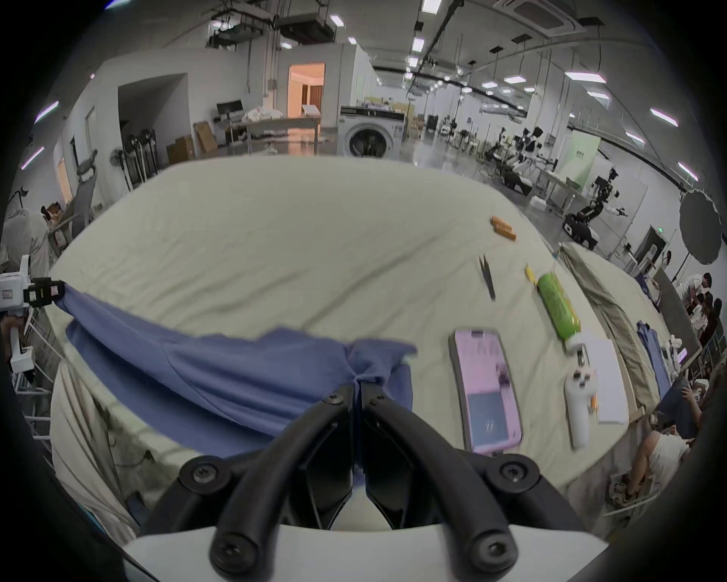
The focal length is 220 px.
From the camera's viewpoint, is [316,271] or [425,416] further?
[316,271]

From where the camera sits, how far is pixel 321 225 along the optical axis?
17.19 inches

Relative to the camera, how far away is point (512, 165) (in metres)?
3.449

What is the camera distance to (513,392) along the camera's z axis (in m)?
0.210

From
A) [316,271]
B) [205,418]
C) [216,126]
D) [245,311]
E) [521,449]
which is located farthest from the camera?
[216,126]

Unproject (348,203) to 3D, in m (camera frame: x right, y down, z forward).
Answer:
(-0.038, -0.226, 0.521)

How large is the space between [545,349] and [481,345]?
14.9 centimetres

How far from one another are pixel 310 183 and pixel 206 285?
0.461 metres

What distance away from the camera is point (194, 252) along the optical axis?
34.6cm

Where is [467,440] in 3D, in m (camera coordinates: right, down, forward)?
(0.113, 0.161, 0.179)

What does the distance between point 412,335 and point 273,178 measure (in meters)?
0.683

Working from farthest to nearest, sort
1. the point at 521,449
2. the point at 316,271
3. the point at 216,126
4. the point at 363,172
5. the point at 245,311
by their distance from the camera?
the point at 216,126 → the point at 363,172 → the point at 316,271 → the point at 245,311 → the point at 521,449

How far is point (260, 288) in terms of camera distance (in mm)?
304

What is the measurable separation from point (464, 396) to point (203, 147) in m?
6.314

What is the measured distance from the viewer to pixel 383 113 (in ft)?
4.788

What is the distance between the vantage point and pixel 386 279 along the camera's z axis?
342 mm

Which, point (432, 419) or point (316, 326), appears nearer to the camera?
point (432, 419)

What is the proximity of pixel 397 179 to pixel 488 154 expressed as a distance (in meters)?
8.229

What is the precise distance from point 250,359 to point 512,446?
322 millimetres

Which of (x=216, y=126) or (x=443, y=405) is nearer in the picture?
(x=443, y=405)

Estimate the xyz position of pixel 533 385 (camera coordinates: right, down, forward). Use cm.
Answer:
(24.4, 13.5, 22.6)

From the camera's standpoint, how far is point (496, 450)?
0.167m

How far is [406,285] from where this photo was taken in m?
0.337
